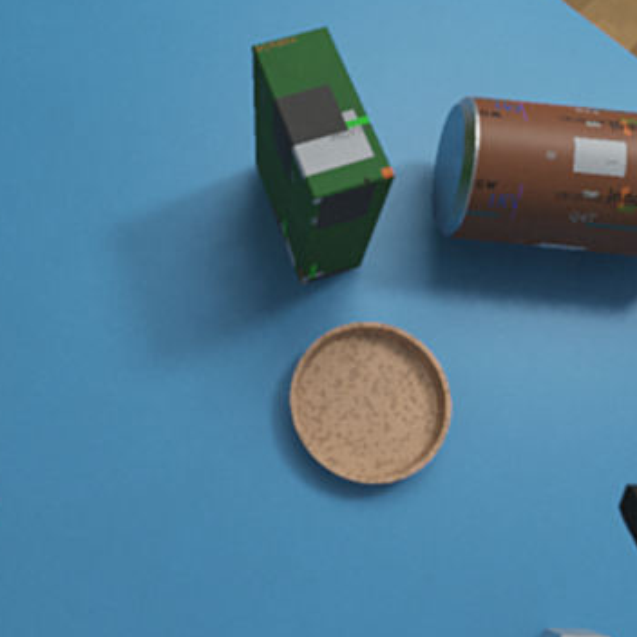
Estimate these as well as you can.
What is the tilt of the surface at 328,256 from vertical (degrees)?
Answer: Approx. 0°.
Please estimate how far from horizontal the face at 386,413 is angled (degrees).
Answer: Approx. 0°.
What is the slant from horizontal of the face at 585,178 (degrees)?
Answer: Approx. 30°.
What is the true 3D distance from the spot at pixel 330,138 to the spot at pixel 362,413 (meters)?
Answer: Approx. 0.128 meters.
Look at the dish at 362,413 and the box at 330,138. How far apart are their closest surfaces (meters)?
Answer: Approx. 0.028 meters.
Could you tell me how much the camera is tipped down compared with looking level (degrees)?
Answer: Approx. 73°.
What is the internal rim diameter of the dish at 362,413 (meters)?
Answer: Approx. 0.068 meters.
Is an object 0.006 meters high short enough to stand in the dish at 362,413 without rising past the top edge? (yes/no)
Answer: Yes.
